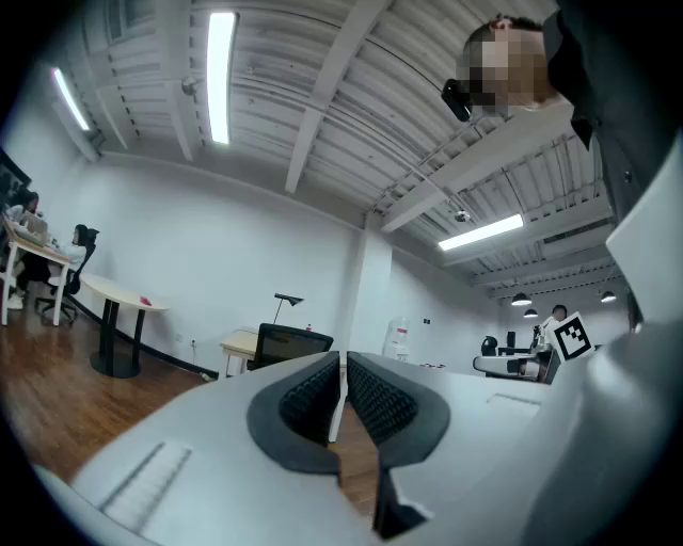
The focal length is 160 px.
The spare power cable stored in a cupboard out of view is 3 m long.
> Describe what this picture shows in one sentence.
A fisheye view past a gripper's dark jaws shows a white-walled room with desks, chairs, ceiling lights and a few people, one of them close by at the upper right with a blurred face.
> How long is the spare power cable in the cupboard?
The spare power cable is 3 m long.
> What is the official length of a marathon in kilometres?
A marathon is officially 42.195 kilometres long.
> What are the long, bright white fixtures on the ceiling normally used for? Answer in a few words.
Lighting the room
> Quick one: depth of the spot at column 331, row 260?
That's 8.0 feet.
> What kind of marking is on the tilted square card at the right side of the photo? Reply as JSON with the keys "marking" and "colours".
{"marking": "blocky square fiducial-style pattern", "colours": ["black", "white"]}
